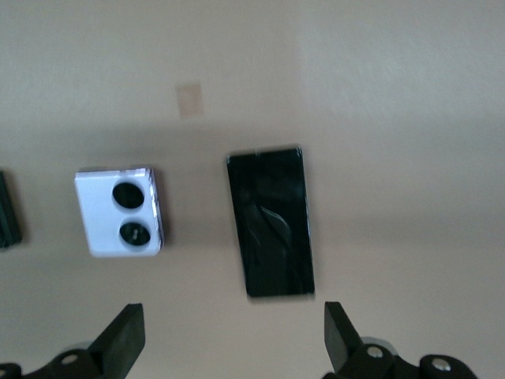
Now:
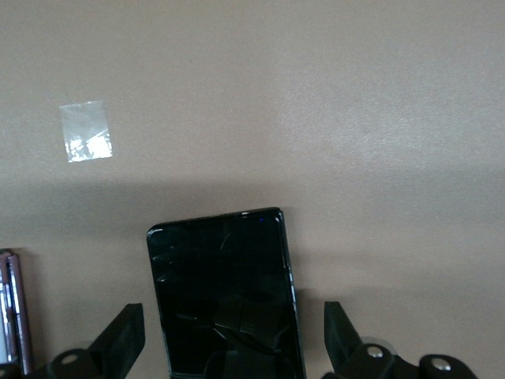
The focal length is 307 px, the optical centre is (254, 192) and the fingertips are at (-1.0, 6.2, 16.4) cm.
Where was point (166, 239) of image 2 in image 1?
[237, 167]
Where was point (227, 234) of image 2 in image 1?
[268, 164]
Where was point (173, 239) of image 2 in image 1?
[240, 168]
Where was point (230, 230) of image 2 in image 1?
[270, 161]
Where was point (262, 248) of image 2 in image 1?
[291, 174]
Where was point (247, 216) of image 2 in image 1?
[280, 152]
